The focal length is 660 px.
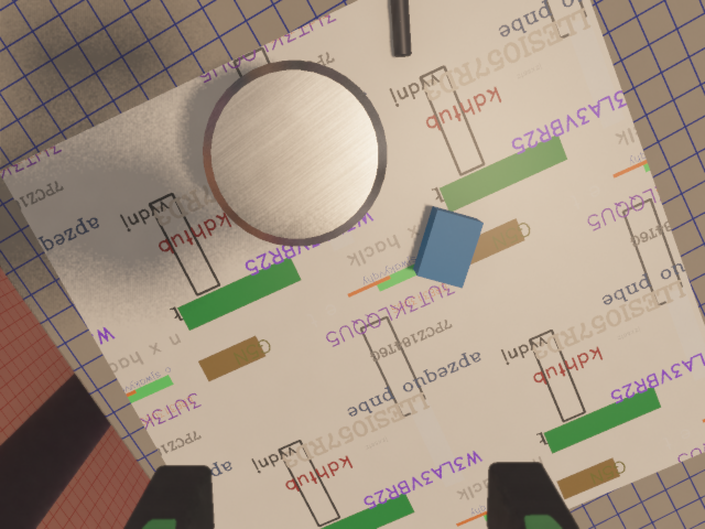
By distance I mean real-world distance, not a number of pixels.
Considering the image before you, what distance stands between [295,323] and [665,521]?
0.893 ft

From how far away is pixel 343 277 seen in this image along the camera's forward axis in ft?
1.265

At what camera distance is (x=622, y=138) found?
0.374 meters

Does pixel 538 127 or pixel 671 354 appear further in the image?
pixel 671 354

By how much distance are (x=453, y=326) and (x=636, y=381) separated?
0.119m

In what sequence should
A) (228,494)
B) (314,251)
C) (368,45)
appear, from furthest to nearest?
(228,494) > (314,251) > (368,45)

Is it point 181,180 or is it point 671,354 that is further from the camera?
point 671,354

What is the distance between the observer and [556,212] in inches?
15.02

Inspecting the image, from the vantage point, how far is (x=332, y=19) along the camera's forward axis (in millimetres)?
355

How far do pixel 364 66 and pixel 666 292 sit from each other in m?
0.222

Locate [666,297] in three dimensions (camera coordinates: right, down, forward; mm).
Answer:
(187, 19, 394)

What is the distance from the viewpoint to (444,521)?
42.1 cm

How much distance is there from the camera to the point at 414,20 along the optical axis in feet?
1.171

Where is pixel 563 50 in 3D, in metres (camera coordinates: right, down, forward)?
(0.116, -0.117, 0.363)

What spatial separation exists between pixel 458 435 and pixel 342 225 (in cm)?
19.9

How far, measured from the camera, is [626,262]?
389 millimetres

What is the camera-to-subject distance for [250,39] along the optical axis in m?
0.357
